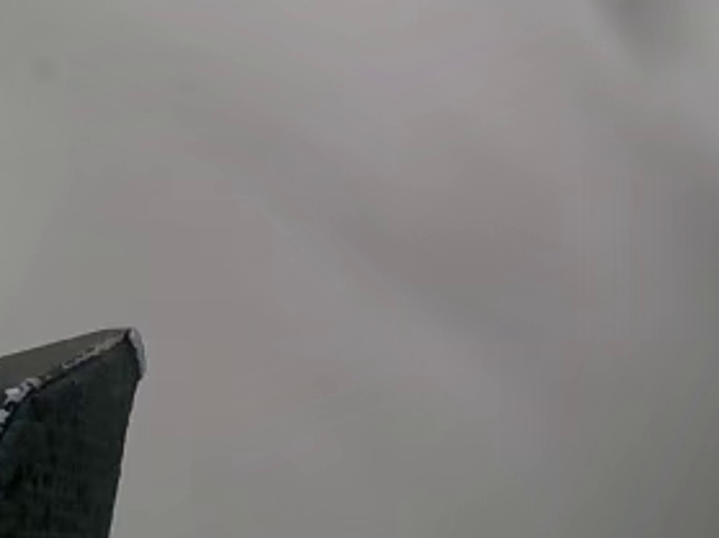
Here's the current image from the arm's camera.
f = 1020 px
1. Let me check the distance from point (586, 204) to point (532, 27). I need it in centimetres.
It comes to 3.9 cm.
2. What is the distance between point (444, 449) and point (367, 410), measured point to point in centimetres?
Around 1.3 cm, point to point.
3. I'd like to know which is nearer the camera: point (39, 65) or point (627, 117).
Point (39, 65) is the nearer one.
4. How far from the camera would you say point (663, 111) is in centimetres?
I'd estimate 21.0 cm.
